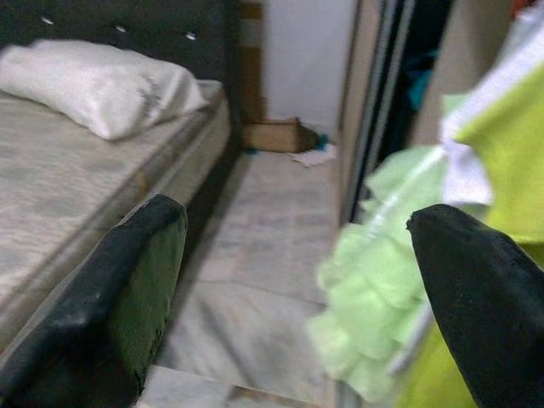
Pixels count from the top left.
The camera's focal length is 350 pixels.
does the spot at pixel x=474, y=298 sit closer to the lens than the spot at pixel x=163, y=143 does
Reply YES or NO.
YES

Can you estimate how far the spot at pixel x=436, y=181 is from the spot at pixel x=483, y=369, in inches?
Around 15.3 inches

Which has more distance from the camera: the spot at pixel x=29, y=309 or the spot at pixel x=172, y=67?
The spot at pixel x=172, y=67

Checking: how far is the spot at pixel x=436, y=181 from my camera right now, in inches?
Around 16.6 inches

